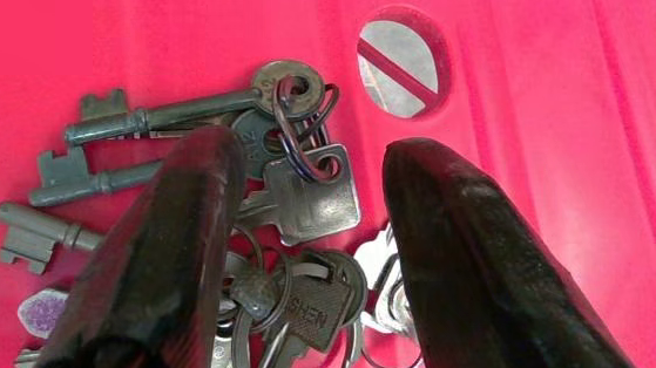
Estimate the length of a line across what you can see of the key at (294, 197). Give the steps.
Actual size ≈ 2.1 cm
Opposite edges: (284, 160), (307, 240)
Size in pixels = sqrt((307 - 284)^2 + (240 - 160)^2) = 83 px
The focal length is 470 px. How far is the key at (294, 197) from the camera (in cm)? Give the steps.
Distance = focal length * actual size / size in pixels = 470 * 2.1 / 83 = 11.9 cm
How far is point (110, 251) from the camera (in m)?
0.062
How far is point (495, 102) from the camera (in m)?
0.142
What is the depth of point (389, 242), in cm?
12.7
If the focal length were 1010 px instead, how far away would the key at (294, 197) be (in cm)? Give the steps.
Distance = focal length * actual size / size in pixels = 1010 * 2.1 / 83 = 25.6 cm
